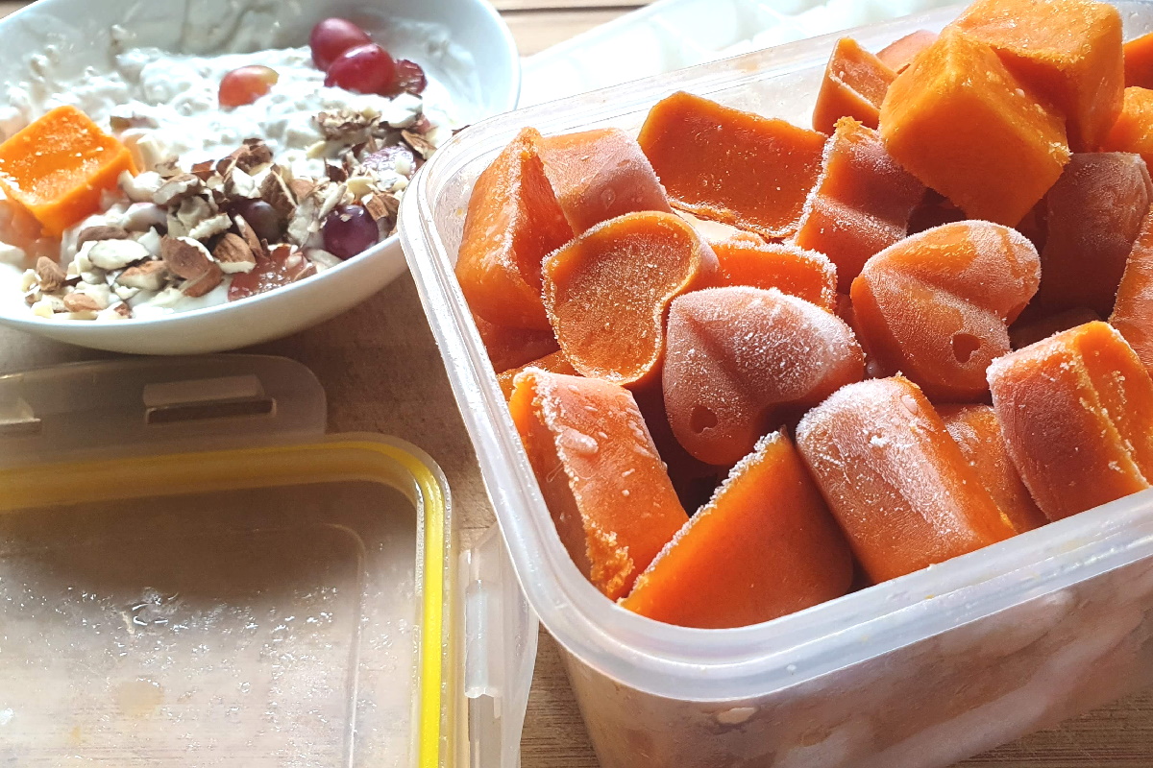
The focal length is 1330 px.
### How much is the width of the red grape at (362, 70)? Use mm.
About 14 millimetres, judging by the image.

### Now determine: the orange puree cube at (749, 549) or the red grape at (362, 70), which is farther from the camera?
The red grape.

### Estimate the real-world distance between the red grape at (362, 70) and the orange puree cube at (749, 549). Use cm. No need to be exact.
23 centimetres or so.

